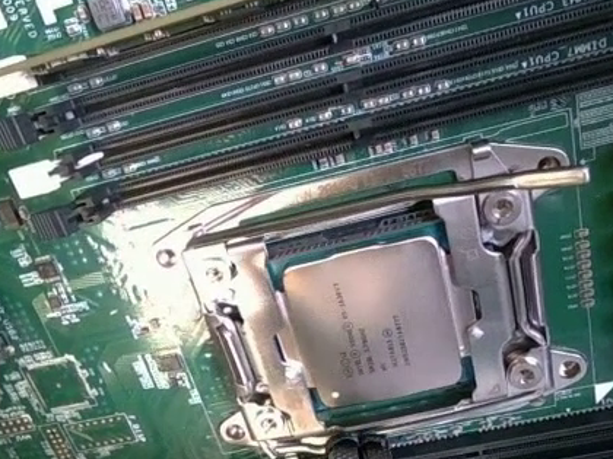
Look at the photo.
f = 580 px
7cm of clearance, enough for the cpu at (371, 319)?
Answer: Yes
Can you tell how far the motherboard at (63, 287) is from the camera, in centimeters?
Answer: About 15.1cm
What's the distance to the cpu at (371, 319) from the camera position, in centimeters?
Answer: About 14.1cm
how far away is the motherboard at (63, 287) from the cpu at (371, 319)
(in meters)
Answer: About 0.081m
